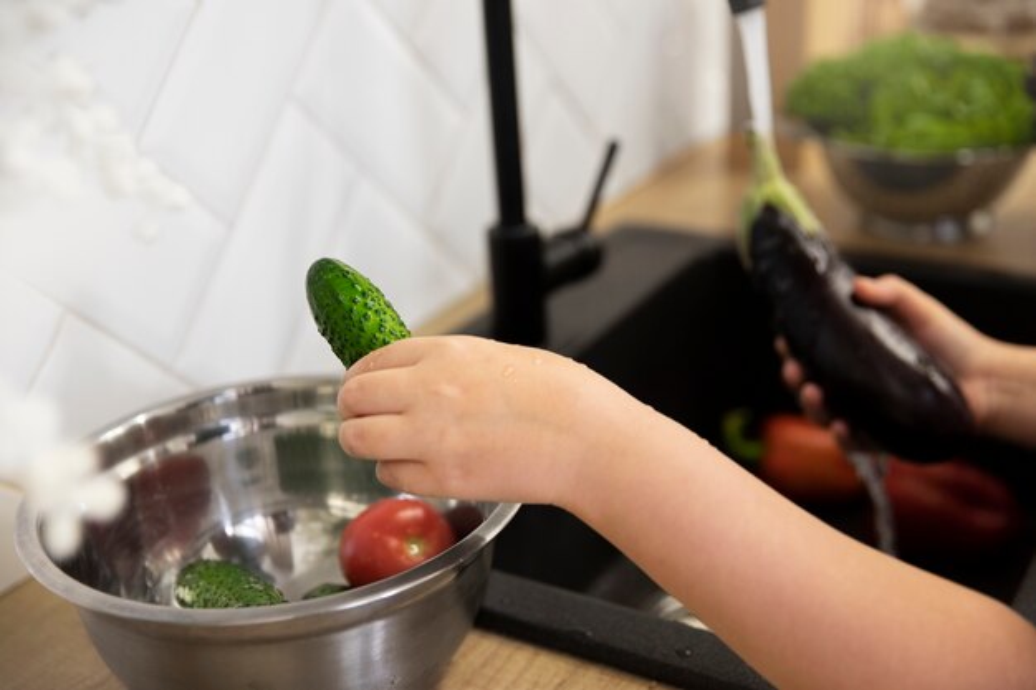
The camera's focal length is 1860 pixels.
Query: Give an estimate of the overall length of the eggplant. (in m)
Result: 0.24 meters
Query: Checking: how far is the green cucumber at <222, 586> from the eggplant at <844, 328>? (in m)
Result: 0.45 meters
Query: Tell me the distance from the viewpoint to the green herbs at <917, 96>. (in m)
Result: 1.43 meters
Query: The eggplant or the green cucumber at <222, 586>: which one is farther away from the camera?
Result: the eggplant
Query: I need the length of the green herbs at <917, 96>. (in m)
Result: 0.19 meters
